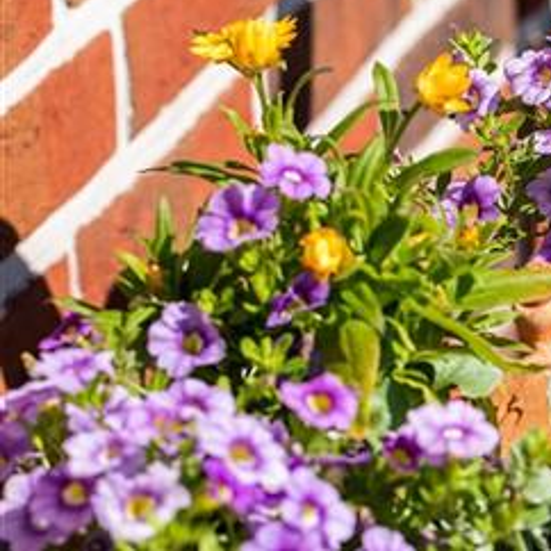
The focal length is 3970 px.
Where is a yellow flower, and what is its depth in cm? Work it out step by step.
Pixel: (247, 44)
Edge pixels: (190, 51), (297, 33)
Apparent size = sqrt((297 - 190)^2 + (51 - 33)^2) = 109 px
True size: about 4.0 cm
Distance from the camera = focal length * true size / apparent size = 3970 * 4.0 / 109 = 145.7 cm
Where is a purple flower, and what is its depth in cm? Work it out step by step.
Pixel: (451, 431)
Edge pixels: (404, 424), (497, 440)
Apparent size = sqrt((497 - 404)^2 + (440 - 424)^2) = 94 px
True size: about 3.3 cm
Distance from the camera = focal length * true size / apparent size = 3970 * 3.3 / 94 = 139.4 cm
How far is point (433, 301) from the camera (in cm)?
142.9
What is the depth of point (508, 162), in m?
1.573
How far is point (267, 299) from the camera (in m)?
1.412
